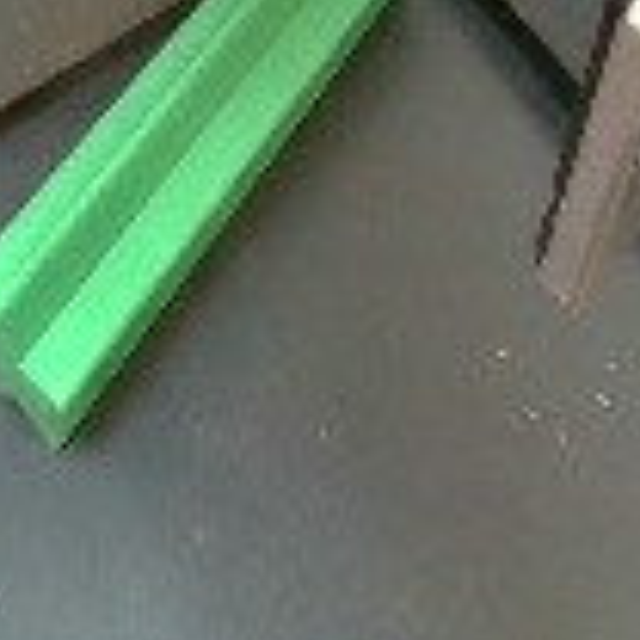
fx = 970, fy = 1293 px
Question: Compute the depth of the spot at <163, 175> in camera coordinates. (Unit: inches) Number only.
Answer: 9

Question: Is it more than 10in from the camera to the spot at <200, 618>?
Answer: no

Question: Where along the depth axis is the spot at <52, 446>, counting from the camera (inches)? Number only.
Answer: 8

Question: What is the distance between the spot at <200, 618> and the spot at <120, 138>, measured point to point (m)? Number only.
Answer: 0.08

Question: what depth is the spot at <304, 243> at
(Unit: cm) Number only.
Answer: 24

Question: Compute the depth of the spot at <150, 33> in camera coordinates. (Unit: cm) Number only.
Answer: 27

